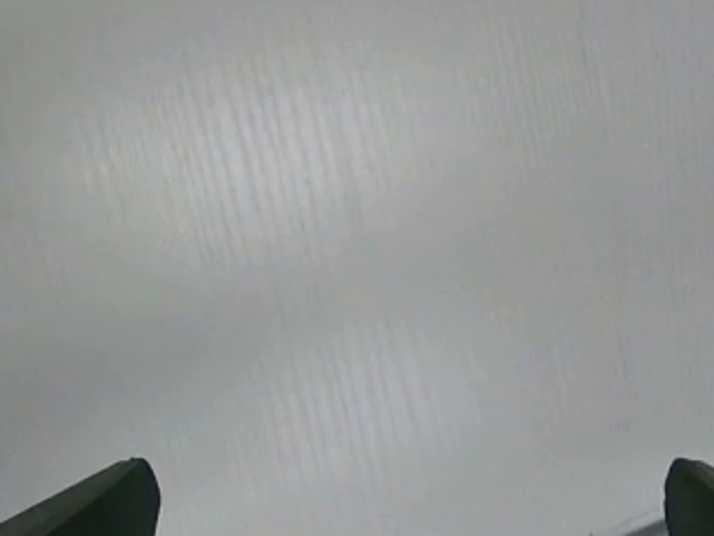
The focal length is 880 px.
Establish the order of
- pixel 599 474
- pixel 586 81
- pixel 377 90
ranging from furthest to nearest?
pixel 599 474, pixel 586 81, pixel 377 90

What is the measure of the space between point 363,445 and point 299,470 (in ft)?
0.084

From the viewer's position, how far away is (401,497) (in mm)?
328

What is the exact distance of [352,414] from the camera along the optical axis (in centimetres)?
31.7

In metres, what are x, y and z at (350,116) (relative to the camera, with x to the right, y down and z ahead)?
(-0.003, -0.050, 0.304)

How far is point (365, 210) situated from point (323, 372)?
59mm

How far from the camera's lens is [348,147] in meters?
0.305

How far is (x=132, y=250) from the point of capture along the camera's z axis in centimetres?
28.5

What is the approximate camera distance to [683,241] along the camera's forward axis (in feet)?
1.169

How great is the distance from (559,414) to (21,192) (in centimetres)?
21.4

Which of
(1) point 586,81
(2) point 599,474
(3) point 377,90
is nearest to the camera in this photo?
(3) point 377,90

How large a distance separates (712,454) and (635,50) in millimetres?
180

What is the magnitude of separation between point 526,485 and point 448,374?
0.062 metres

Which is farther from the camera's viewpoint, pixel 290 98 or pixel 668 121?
pixel 668 121

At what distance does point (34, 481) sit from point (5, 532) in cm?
19.0

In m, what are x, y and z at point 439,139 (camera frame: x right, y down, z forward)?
(0.028, -0.045, 0.316)

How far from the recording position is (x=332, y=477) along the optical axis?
318mm

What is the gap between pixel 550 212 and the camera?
13.16 inches

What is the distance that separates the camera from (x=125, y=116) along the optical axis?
0.280 m

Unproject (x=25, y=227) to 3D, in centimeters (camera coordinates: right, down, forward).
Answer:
(-10.2, -1.1, 27.4)

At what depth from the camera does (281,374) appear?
0.306 metres

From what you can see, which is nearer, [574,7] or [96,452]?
[96,452]

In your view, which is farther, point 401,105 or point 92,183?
point 401,105
